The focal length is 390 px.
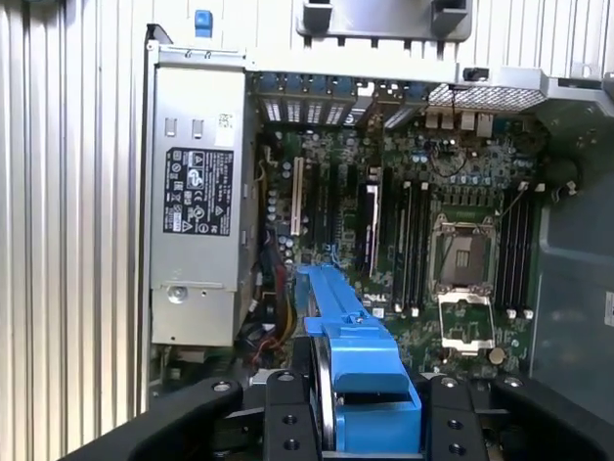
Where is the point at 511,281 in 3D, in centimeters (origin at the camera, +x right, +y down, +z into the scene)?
(24.3, 6.0, 45.5)

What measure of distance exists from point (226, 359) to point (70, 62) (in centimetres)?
38.9

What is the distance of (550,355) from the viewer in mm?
429

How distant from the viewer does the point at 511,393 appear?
4.19 inches

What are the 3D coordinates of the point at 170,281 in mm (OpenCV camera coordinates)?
(-104, 39, 295)

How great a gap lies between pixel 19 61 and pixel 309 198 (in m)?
0.379

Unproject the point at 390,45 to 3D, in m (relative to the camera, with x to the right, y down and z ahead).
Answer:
(0.099, -0.219, 0.458)

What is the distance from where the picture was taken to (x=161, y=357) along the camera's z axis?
32.0cm

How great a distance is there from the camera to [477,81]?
0.292 metres

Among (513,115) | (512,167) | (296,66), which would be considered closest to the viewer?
(296,66)

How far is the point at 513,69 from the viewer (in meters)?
0.291

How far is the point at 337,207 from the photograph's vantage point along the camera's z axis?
443 millimetres

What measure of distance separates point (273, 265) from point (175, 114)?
0.163 meters

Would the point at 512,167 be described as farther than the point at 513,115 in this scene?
Yes

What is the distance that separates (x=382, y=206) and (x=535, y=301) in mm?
217

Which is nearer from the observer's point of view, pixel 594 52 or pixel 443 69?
pixel 443 69

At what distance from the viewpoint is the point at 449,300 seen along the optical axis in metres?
0.448

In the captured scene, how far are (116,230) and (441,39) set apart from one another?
0.451m

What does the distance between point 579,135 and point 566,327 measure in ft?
0.652

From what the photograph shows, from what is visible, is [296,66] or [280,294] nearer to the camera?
[296,66]

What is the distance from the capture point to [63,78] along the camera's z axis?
1.496 ft

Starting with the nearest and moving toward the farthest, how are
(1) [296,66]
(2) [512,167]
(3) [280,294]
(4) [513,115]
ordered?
(1) [296,66] → (3) [280,294] → (4) [513,115] → (2) [512,167]

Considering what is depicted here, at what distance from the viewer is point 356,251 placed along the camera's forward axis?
44.7 cm
